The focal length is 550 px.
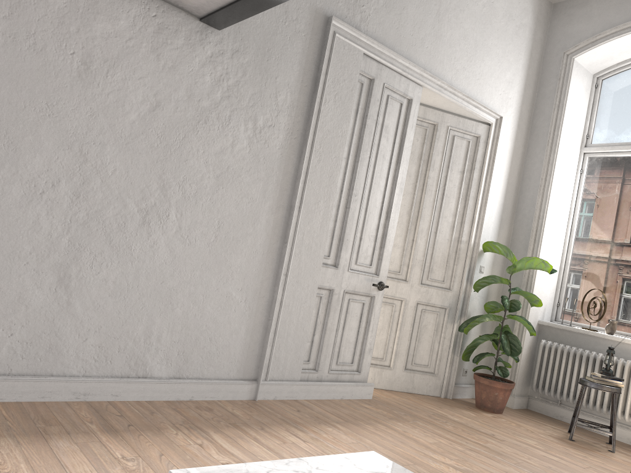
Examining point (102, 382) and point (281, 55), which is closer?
point (102, 382)

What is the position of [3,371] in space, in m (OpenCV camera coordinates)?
(-1.70, 0.71, 2.98)

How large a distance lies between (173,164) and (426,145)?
9.27 ft

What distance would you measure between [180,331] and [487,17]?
421 centimetres

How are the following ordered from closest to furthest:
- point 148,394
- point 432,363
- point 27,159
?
point 27,159 < point 148,394 < point 432,363

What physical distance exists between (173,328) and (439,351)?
2.92 m

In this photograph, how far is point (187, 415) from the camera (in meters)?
3.35

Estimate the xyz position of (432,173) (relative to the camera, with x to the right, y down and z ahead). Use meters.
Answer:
(1.16, -0.67, 5.42)

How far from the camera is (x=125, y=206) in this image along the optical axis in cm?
332

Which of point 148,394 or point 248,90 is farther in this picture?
point 248,90

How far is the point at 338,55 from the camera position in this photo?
167 inches

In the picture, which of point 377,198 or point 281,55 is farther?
point 377,198

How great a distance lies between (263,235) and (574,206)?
12.5 feet

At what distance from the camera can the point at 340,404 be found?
4.38m

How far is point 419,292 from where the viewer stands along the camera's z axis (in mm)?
5391

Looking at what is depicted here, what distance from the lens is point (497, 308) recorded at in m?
5.60

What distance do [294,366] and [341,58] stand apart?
7.98ft

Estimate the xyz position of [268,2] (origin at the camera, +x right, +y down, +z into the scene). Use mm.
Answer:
(-261, -1338, 3065)

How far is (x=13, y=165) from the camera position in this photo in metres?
2.92

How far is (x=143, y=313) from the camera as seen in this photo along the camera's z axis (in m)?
3.45

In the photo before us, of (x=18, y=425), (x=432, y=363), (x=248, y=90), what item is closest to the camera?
(x=18, y=425)

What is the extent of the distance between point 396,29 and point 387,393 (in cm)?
328

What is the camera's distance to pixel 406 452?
3450 mm
